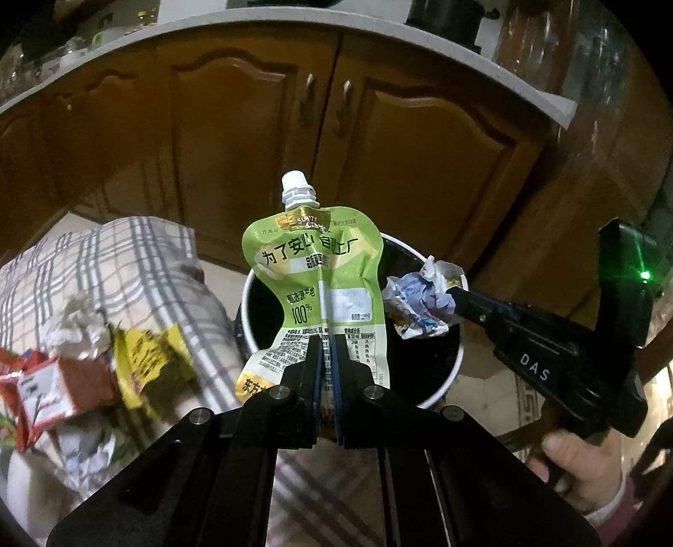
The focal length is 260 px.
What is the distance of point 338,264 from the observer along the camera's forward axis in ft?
0.435

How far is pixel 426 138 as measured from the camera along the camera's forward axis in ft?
1.377

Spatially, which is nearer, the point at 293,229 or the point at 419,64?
the point at 293,229

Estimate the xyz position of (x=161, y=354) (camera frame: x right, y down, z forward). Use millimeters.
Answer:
(-95, 46, 126)

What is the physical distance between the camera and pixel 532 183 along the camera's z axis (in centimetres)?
45.3

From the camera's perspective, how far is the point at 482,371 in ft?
2.441

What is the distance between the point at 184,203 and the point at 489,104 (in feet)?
2.639

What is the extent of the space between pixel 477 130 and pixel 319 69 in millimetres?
319

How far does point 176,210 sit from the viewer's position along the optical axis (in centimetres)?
69.7

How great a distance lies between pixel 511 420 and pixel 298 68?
1190 mm

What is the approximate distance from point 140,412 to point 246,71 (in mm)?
566

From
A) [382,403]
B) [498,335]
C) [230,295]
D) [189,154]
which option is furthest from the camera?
[230,295]

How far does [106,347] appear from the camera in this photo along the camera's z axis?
0.480 ft

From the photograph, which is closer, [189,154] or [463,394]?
[189,154]

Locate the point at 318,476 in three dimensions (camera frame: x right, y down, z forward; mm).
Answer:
(-4, 131, 132)

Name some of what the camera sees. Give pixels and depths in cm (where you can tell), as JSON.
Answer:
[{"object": "green spouted drink pouch", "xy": [316, 278], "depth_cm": 12.8}, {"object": "yellow packet", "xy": [147, 354], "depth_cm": 12.3}, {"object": "red-and-white carton", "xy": [46, 387]}, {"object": "checked tablecloth", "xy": [126, 261], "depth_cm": 21.0}, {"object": "white-rimmed trash bin", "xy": [438, 391], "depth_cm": 17.2}]

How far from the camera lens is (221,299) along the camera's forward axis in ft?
2.542

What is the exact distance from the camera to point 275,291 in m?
0.136
